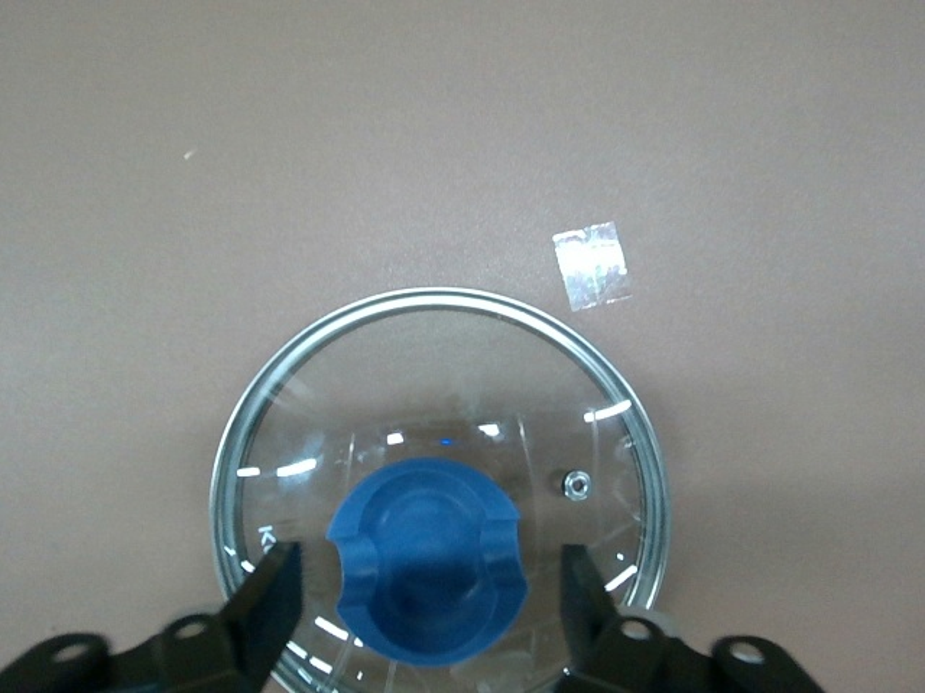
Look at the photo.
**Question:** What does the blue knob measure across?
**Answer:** Approx. 2.0 inches

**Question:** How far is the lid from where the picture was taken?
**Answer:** Approx. 8.1 inches

